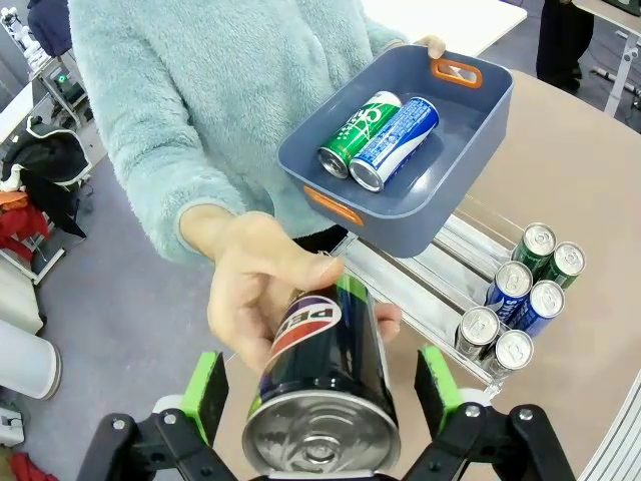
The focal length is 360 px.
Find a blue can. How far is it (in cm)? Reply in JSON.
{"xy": [393, 145], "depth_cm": 40.6}
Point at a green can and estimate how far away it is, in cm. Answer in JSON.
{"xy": [337, 152], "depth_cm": 42.5}
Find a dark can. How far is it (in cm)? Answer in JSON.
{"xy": [322, 418], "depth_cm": 9.9}
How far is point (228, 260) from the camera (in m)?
0.23
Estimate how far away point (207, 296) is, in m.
1.75
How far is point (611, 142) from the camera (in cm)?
63.1
